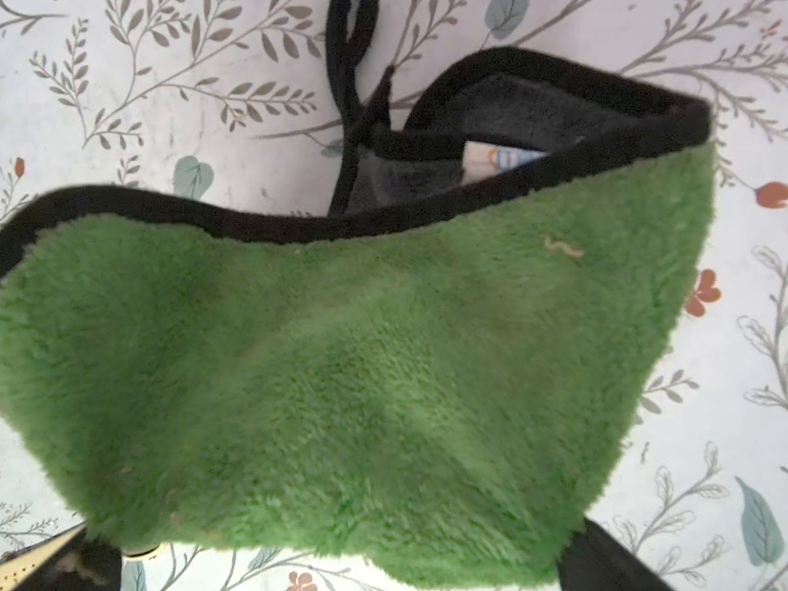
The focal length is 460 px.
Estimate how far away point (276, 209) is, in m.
0.198
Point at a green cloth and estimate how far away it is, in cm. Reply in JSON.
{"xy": [409, 463], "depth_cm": 8.9}
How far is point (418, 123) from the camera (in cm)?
18.0
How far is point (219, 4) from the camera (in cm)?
19.2
